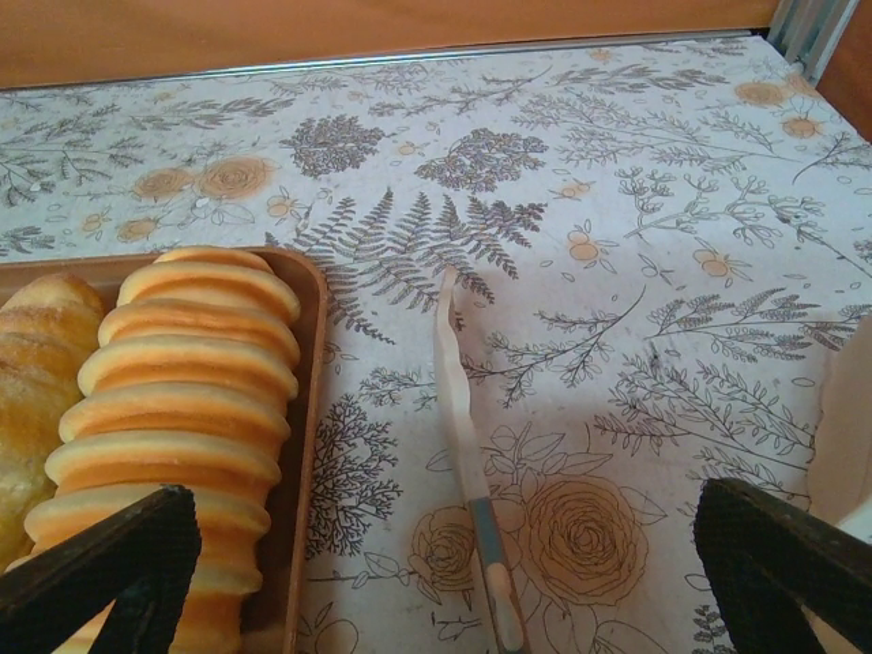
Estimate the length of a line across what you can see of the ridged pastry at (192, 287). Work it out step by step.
Actual size ≈ 6.1 cm
Endpoints: (125, 280), (297, 298)
Size in pixels = √((297 - 125)² + (298 - 280)²) = 173 px
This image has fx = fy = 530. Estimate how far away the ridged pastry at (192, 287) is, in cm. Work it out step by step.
Depth = focal length × actual size / size in pixels = 530 × 6.1 / 173 = 18.7 cm
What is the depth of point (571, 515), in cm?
17.0
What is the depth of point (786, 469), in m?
0.176
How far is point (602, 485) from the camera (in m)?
0.175
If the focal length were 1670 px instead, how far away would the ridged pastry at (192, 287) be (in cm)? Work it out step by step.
Depth = focal length × actual size / size in pixels = 1670 × 6.1 / 173 = 58.9 cm
